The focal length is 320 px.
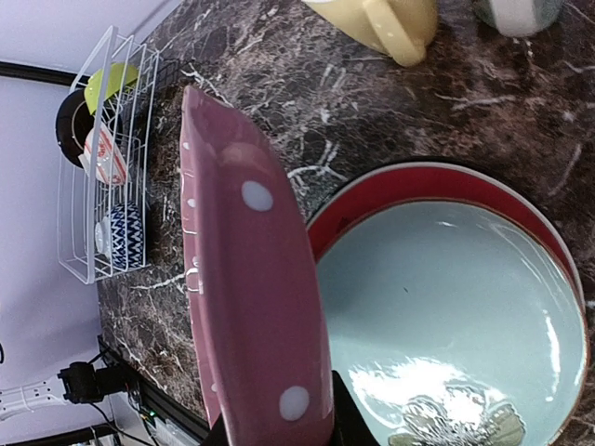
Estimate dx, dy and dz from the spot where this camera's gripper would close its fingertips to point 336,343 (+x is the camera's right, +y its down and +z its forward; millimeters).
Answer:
(35, 37, 129)

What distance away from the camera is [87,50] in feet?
1.967

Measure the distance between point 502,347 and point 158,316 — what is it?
47.8cm

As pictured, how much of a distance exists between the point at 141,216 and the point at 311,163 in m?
0.355

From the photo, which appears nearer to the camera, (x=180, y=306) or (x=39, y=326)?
(x=180, y=306)

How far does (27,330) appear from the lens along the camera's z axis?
1.946ft

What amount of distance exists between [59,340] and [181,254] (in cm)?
58.9

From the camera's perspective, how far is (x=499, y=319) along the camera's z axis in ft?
0.486

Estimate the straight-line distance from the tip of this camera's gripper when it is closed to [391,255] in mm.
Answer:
122

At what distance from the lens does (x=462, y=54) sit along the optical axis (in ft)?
0.620

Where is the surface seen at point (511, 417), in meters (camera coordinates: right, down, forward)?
(0.132, 0.115, 0.132)

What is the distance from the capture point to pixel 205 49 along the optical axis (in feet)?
1.304

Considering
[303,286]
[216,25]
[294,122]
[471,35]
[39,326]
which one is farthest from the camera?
[39,326]

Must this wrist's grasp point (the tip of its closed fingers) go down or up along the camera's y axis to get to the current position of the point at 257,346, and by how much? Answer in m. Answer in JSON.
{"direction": "up", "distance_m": 0.028}

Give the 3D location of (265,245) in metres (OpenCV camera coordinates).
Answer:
(-0.005, 0.005, 0.067)

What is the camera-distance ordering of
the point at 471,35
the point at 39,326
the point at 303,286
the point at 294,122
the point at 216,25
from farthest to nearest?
the point at 39,326 > the point at 216,25 > the point at 294,122 > the point at 471,35 > the point at 303,286

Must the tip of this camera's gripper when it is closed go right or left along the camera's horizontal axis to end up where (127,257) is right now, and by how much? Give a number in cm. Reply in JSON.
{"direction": "left", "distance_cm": 24.3}

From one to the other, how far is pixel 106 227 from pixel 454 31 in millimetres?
503

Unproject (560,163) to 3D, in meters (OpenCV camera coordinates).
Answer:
(0.174, -0.039, 0.150)

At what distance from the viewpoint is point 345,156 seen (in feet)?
0.845

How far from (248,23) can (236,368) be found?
15.68 inches

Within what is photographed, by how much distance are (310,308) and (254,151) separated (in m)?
0.039

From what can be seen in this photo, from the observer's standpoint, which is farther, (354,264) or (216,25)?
(216,25)

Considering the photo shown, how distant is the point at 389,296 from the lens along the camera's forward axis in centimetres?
19.8

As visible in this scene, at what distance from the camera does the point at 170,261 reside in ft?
1.448

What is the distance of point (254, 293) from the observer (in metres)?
0.062

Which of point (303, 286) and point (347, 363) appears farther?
point (347, 363)
